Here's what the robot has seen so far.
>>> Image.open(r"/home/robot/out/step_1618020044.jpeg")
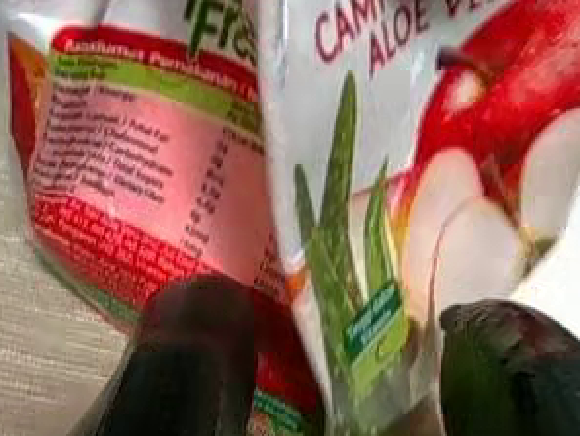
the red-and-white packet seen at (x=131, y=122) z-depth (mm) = 113
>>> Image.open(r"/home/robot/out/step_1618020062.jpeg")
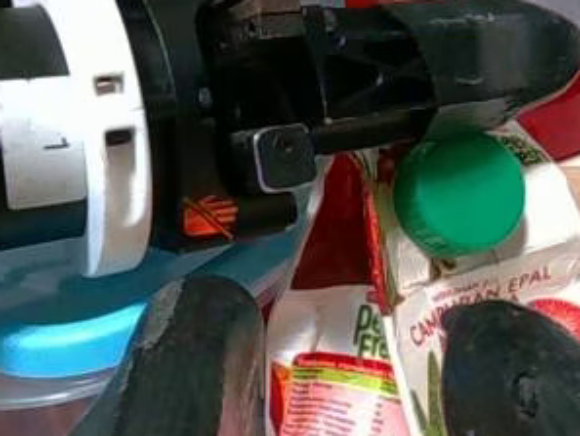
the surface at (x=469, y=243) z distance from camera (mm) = 175
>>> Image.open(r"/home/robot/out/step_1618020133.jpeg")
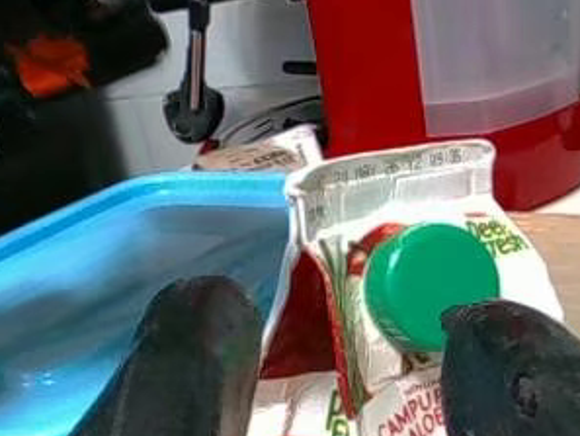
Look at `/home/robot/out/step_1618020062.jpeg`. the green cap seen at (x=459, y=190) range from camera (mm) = 175
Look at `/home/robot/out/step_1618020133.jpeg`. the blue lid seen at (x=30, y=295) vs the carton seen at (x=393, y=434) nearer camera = carton
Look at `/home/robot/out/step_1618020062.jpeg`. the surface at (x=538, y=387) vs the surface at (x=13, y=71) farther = surface at (x=13, y=71)
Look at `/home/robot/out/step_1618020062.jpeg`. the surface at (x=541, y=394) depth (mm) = 73
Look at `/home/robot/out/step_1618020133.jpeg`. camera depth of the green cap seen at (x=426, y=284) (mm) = 175
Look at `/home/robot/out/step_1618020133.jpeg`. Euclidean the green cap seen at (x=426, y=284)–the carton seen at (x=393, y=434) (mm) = 35
